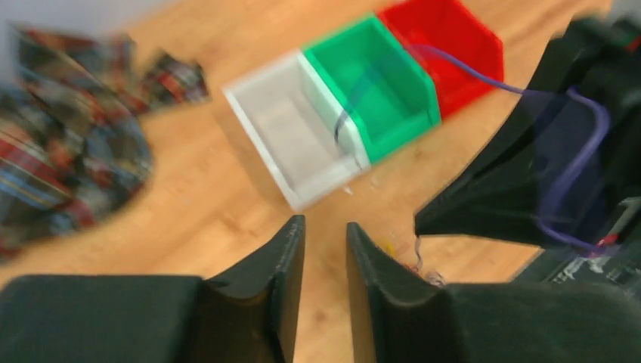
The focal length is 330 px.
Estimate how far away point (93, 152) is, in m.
0.459
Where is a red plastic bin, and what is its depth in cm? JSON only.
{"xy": [435, 23], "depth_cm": 51.9}
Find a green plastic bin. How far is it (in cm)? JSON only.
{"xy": [394, 113], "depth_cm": 50.1}
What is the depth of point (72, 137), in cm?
45.6
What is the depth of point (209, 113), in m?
0.514
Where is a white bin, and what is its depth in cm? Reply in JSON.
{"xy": [286, 106], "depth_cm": 51.0}
